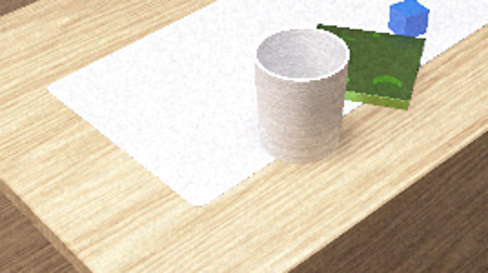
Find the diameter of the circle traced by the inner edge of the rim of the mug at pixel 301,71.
9 cm

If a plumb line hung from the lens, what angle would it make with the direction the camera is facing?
50 deg

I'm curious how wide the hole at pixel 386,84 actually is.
3 cm

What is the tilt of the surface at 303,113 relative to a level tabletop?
88 deg

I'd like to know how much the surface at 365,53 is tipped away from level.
0 deg

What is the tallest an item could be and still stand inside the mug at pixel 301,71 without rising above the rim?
10 cm

